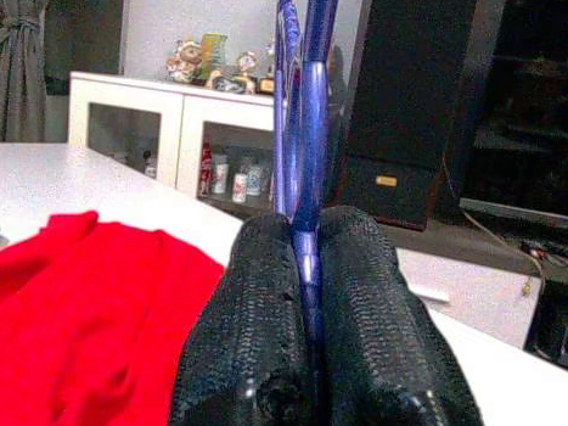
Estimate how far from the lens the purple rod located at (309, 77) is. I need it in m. It's 0.086 m away.
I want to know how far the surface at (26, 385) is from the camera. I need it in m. Close to 0.329 m.
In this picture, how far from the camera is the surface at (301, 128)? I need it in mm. 89 mm from the camera.
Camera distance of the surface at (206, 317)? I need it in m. About 0.068 m from the camera.
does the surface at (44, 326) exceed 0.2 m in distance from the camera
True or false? true
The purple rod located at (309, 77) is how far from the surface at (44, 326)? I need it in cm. 37.4 cm
